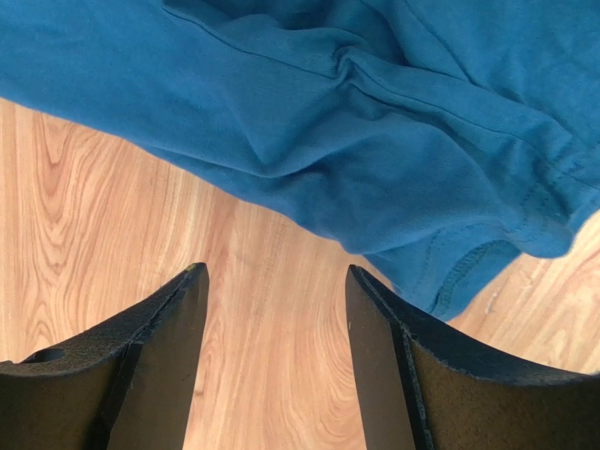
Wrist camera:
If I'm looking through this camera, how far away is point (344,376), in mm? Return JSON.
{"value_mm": 260}
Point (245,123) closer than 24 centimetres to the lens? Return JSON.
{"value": true}
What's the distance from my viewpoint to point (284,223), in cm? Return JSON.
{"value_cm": 23.1}
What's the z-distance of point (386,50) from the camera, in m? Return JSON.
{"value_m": 0.180}
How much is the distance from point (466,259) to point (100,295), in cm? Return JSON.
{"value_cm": 22.6}
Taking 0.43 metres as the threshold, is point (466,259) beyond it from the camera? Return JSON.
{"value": false}
